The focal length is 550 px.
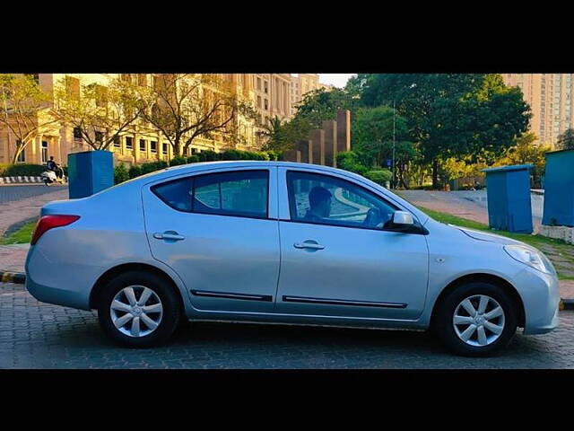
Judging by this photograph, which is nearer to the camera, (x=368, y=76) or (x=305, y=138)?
(x=305, y=138)

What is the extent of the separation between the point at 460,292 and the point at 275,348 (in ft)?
5.73

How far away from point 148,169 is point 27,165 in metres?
20.1

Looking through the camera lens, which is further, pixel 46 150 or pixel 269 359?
pixel 46 150

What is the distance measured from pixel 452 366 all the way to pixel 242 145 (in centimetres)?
5926

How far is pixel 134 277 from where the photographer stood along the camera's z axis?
15.9ft

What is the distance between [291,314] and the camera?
4.89 metres

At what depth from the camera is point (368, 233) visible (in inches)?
191

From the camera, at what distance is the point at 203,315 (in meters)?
4.96

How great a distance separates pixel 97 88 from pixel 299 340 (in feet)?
130

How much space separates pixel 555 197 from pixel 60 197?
17751mm

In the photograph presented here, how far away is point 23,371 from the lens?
4320 mm

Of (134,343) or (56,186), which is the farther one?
(56,186)

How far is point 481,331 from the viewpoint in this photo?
4.84 meters

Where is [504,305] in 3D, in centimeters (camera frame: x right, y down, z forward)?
(192, 80, 483)

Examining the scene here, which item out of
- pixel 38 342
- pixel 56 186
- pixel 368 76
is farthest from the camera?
pixel 368 76

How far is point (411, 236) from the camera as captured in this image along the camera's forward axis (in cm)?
486

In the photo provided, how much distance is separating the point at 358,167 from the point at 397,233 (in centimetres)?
2504

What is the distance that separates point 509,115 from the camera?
46250 millimetres

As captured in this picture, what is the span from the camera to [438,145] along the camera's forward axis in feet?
161

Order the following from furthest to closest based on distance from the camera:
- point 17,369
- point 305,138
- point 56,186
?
point 305,138 > point 56,186 > point 17,369

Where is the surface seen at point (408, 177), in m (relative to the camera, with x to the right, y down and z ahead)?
(13.47, -4.23, 60.62)

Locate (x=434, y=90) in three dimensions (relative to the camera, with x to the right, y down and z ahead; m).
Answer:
(13.18, -11.18, 48.84)
